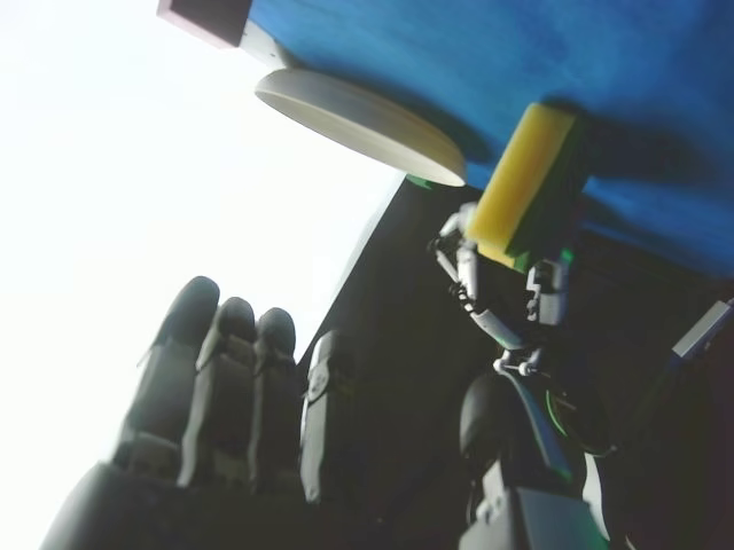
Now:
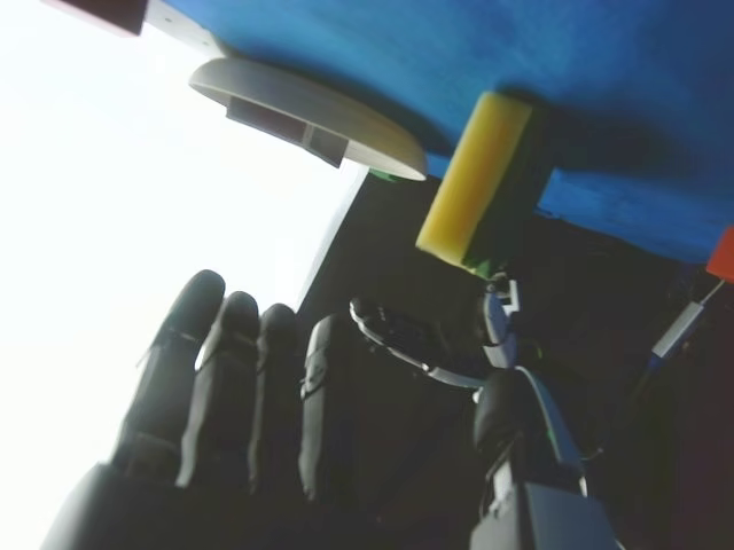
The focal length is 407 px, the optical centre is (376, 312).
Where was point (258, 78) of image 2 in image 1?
[321, 86]
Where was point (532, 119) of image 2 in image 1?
[574, 128]
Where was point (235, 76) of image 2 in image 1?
[301, 84]
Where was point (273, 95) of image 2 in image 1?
[334, 102]
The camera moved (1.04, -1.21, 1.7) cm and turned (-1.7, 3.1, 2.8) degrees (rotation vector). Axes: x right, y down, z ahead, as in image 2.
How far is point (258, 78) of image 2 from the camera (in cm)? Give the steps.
Match in image 1: (321, 86)
Lens distortion: too large to triangulate
Depth by eye ~ 18.5 cm
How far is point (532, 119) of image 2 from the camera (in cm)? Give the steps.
Match in image 1: (574, 128)
Lens distortion: too large to triangulate
Depth by eye ~ 11.9 cm
